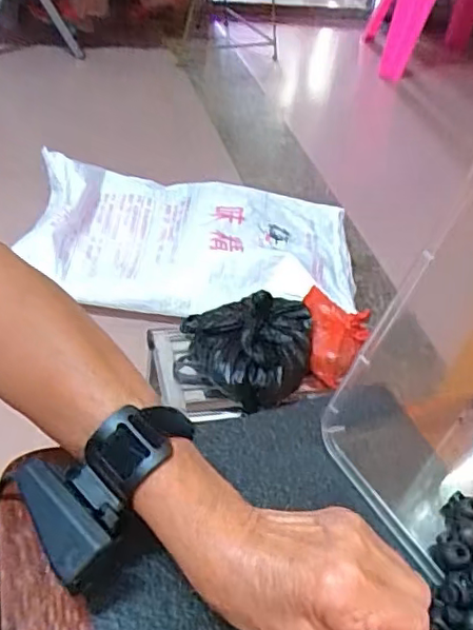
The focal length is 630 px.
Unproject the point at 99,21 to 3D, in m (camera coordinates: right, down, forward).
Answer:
(-0.450, -0.961, 2.115)

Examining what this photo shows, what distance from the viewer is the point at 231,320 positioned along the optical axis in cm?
87.3

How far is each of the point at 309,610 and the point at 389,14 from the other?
2.68m

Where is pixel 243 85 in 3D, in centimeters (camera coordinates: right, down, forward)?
(2.4, -75.1, 210.4)

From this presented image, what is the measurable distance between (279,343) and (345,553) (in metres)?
0.61

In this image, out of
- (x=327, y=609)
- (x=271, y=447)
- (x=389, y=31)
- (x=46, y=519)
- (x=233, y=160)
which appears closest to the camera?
(x=327, y=609)

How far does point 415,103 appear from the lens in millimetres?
2544

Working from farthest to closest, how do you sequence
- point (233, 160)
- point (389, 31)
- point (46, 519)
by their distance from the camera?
point (389, 31)
point (233, 160)
point (46, 519)

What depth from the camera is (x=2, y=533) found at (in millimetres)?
349

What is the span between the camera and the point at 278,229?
54.04 inches

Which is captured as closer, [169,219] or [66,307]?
[66,307]

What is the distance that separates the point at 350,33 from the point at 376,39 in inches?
5.08

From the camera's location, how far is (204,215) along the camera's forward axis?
1362 mm

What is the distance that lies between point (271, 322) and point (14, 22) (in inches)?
64.98

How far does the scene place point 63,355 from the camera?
0.32 metres

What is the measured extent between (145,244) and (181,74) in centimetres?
88.6

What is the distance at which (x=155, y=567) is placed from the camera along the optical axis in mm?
338

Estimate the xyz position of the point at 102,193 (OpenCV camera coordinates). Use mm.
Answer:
(-300, -272, 1425)

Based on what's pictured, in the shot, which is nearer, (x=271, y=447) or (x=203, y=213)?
(x=271, y=447)

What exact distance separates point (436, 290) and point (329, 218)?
409mm

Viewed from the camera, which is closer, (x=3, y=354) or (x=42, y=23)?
(x=3, y=354)

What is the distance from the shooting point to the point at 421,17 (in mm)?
2424

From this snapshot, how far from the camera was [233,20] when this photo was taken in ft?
8.10
